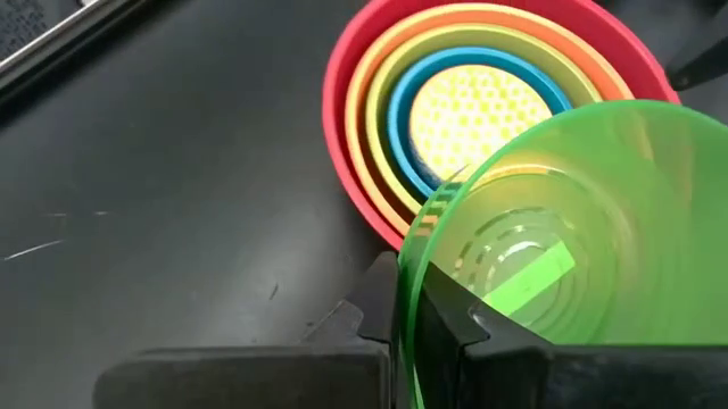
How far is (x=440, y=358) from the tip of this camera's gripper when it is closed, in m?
0.042

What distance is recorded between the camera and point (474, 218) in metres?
0.142

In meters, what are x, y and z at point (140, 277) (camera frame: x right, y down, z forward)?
(-0.189, 0.057, 0.304)

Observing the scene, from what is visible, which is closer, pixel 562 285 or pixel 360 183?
pixel 562 285

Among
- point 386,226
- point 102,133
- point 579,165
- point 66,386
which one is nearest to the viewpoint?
point 579,165

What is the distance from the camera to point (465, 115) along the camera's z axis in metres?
0.294

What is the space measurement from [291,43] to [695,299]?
0.398 metres

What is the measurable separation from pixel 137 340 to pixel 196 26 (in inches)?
12.64

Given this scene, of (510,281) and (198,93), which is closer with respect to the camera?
(510,281)

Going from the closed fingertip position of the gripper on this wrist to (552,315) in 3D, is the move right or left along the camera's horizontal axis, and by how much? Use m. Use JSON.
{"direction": "right", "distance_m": 0.064}

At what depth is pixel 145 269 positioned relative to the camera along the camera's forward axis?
306 millimetres

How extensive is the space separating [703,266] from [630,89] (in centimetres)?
22.2

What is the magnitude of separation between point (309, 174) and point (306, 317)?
131mm

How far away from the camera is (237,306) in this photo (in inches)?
11.94

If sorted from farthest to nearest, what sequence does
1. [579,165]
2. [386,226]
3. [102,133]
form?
1. [102,133]
2. [386,226]
3. [579,165]

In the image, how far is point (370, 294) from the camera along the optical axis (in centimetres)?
7.8

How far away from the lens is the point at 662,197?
130mm

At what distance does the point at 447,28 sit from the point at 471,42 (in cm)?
2.5

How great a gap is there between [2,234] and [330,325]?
0.383 meters

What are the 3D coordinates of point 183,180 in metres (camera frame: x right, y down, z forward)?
(-0.169, -0.027, 0.337)

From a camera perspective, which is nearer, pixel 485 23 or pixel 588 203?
pixel 588 203

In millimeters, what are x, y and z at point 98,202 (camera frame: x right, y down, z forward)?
(-237, -6, 322)

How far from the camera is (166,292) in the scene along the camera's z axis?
302 millimetres

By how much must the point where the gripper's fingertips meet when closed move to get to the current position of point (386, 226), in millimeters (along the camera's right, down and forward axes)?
(2, -8, 118)

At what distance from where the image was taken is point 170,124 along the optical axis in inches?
13.96

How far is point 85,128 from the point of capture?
345mm

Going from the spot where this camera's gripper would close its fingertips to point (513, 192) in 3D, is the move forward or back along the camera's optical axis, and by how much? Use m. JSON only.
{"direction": "forward", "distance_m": 0.033}
